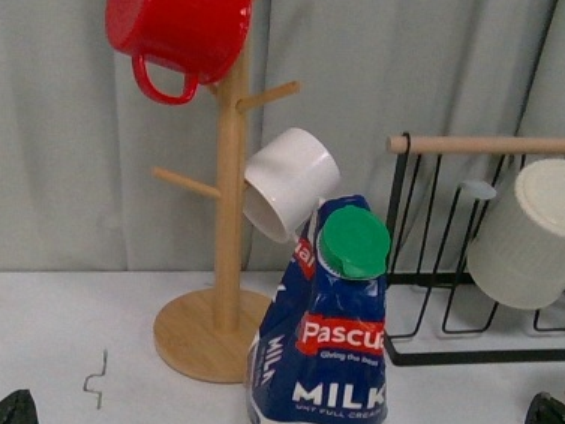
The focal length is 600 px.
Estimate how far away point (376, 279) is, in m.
0.26
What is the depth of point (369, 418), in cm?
28.5
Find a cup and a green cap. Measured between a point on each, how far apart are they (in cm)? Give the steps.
Cup: at (177, 8), depth ≈ 34.5 cm
Green cap: at (354, 240), depth ≈ 25.8 cm
Offset in the image plane ≈ 16.1 cm
Depth offset = 34.5 - 25.8 = 8.7 cm
Distance = sqrt(offset in the image plane^2 + depth offset^2) = sqrt(16.1^2 + 8.7^2) = 18.3 cm
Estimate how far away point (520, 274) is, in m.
0.45
